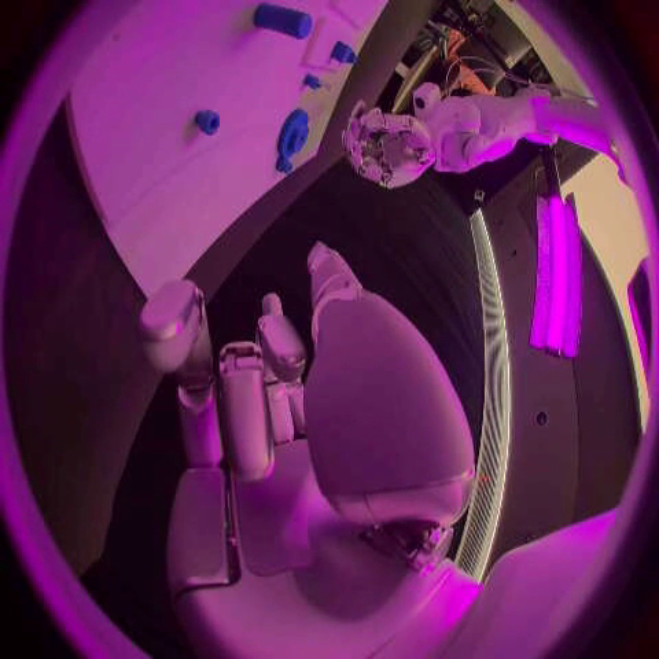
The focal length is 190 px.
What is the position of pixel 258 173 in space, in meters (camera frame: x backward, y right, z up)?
(-0.205, -0.088, 0.165)

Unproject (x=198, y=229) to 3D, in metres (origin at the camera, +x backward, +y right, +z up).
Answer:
(-0.159, -0.134, 0.083)

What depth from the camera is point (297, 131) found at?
19.4 cm

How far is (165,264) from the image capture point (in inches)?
5.25

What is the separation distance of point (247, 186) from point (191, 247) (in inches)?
3.80

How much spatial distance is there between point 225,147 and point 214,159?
0.048 ft

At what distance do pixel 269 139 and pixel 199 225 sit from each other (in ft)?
0.39

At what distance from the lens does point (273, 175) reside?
0.24m

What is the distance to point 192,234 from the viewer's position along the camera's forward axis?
0.15m

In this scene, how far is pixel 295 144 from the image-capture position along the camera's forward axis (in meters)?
0.21

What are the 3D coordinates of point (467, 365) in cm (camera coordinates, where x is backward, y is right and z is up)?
(-119.0, 112.2, -24.0)

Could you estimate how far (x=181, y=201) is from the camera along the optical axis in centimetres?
11.5

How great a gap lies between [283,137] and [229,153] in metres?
0.09

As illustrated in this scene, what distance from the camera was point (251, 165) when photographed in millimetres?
180

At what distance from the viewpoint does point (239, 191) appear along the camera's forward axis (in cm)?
19.1

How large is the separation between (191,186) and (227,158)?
0.04 meters

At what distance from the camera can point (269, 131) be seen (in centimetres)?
16.4
